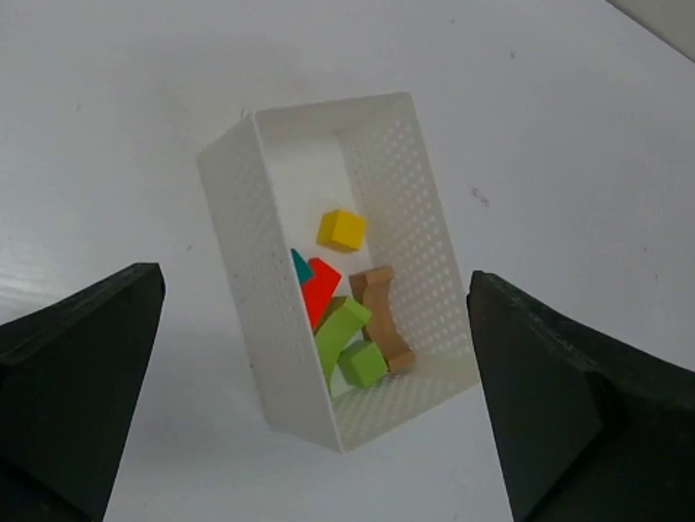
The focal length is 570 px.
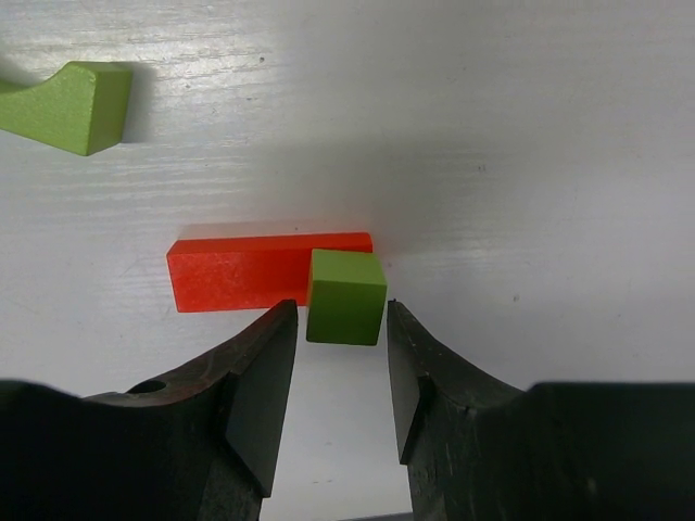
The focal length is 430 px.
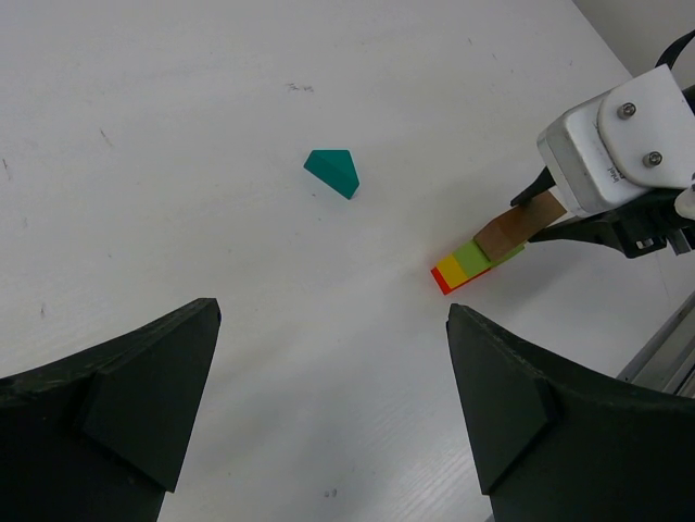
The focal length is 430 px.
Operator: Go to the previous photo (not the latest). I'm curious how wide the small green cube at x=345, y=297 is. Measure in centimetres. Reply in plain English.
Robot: Maybe 2.5 cm.
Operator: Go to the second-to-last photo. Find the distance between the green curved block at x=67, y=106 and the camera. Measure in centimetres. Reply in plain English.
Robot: Maybe 12.0 cm.
